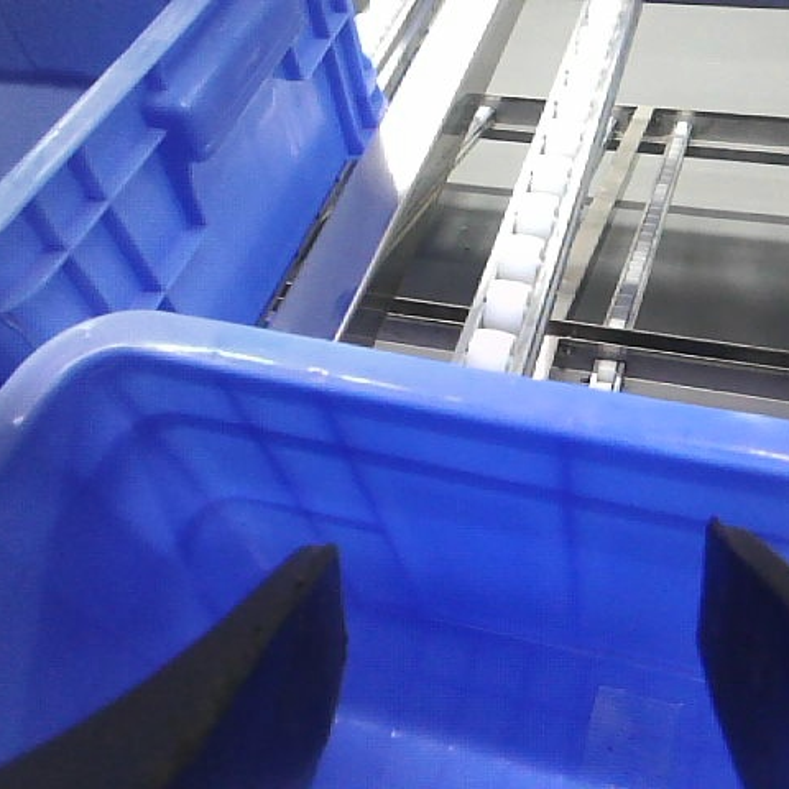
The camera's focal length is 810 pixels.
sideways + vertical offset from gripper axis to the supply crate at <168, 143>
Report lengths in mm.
left by 140 and up by 43

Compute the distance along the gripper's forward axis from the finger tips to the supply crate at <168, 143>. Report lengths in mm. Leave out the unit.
241

